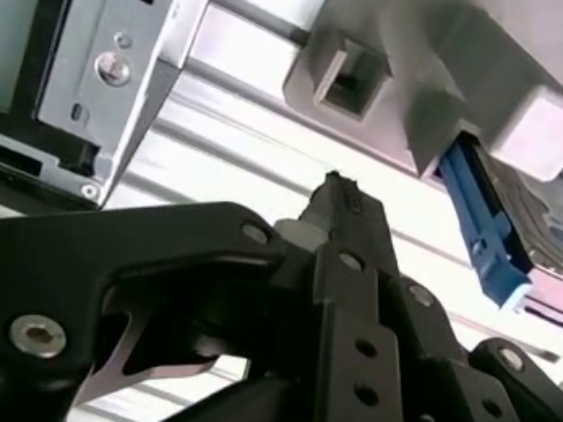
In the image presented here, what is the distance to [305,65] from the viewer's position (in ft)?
1.145

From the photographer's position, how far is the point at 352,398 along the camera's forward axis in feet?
0.267

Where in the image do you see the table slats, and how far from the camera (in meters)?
(253, 68), 0.355 meters

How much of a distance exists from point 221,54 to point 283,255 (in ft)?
0.836

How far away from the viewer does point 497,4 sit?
1.076ft

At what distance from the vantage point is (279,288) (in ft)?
0.365

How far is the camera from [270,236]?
0.118 m

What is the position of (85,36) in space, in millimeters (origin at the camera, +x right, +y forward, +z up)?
(-53, 180, 47)

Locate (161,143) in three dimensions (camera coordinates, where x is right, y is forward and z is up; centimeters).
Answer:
(-6.9, 37.8, 3.9)

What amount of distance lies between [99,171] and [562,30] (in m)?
0.252

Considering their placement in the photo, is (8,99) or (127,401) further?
(127,401)

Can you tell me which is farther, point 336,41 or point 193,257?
point 336,41

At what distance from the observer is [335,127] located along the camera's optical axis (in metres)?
0.364

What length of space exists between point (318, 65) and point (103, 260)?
25.9cm

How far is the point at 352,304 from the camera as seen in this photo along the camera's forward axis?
0.106m

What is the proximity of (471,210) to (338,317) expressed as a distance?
19.7cm

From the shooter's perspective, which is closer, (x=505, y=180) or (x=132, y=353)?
(x=132, y=353)

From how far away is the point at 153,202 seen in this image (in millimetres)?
397
